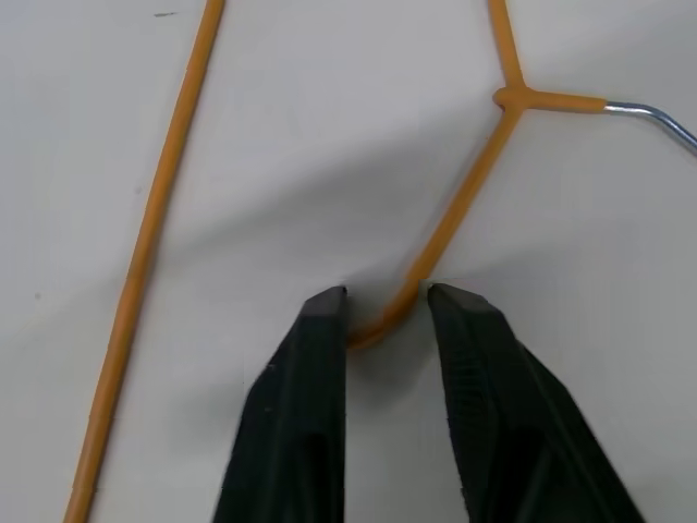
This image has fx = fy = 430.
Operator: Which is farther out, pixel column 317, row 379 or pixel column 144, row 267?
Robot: Pixel column 144, row 267.
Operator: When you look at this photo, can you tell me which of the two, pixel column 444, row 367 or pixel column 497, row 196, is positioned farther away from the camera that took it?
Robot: Pixel column 497, row 196.
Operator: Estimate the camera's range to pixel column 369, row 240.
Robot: ~4 inches.
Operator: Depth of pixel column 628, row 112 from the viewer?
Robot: ~4 inches.
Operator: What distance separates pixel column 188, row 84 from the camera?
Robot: ~4 inches.
